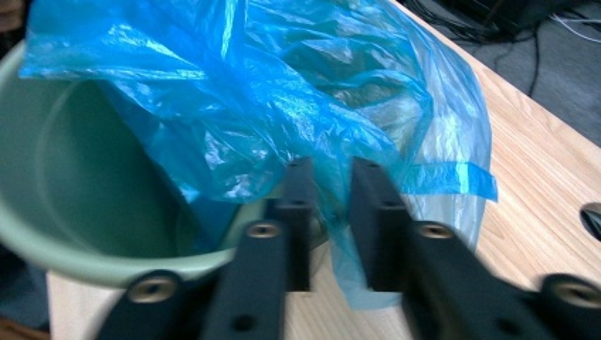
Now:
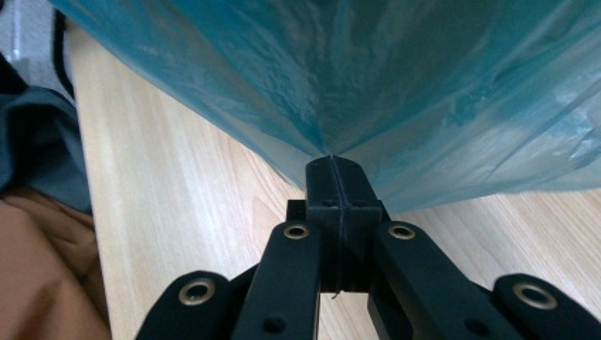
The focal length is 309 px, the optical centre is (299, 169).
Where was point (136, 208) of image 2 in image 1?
[96, 326]
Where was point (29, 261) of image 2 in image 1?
out of view
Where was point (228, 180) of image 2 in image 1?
hidden
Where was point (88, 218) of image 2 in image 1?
[39, 336]
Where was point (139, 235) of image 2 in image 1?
out of view
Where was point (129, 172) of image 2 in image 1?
[91, 290]
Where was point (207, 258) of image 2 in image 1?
out of view
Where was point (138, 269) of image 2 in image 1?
out of view
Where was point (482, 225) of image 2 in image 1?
[381, 325]
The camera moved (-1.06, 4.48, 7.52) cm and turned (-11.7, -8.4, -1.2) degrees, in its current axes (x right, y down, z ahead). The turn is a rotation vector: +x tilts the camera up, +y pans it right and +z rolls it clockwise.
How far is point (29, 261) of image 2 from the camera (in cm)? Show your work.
In image 1: out of view, so can't triangulate
Depth ~ 22.1 cm
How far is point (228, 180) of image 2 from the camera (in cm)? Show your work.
In image 1: hidden, so can't triangulate
Depth ~ 24.1 cm
